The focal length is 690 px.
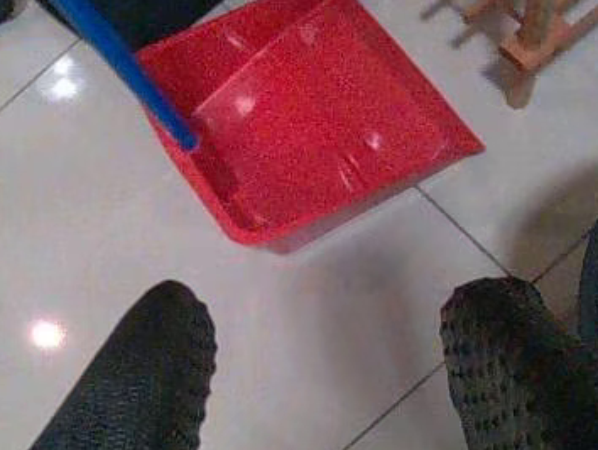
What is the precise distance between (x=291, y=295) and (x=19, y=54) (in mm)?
489

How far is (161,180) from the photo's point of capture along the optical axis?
768 mm

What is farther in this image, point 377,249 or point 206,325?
point 377,249

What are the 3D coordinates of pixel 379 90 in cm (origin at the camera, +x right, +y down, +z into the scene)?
(8.7, -14.6, 76.6)

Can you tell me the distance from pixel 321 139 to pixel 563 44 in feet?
0.855

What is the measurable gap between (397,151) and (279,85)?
16.0 centimetres

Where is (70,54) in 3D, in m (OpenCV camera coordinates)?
(-0.285, -0.210, 0.858)

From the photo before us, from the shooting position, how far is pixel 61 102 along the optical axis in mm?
840

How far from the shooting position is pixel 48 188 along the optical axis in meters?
0.808

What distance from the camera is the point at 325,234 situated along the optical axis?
2.301 feet

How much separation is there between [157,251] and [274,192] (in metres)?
0.142

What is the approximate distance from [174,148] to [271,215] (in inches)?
5.96

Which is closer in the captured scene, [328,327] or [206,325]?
[206,325]

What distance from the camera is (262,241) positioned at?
64.2 centimetres

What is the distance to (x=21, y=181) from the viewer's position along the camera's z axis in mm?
822

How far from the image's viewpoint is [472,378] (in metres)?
0.092

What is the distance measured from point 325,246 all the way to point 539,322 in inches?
24.22

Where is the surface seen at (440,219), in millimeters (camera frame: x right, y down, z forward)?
(139, -5, 687)

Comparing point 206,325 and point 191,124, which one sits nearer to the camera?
point 206,325

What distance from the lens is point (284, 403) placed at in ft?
2.172

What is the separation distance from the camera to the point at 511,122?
702mm
